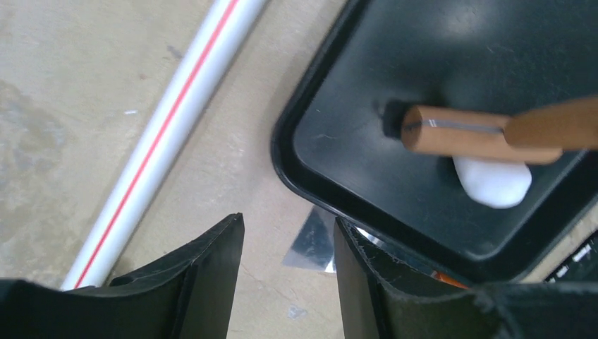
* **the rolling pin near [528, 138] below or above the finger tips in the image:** Above
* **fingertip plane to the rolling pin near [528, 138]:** 4.2cm
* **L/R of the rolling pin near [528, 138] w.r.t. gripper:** Right
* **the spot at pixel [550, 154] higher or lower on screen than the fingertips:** Higher
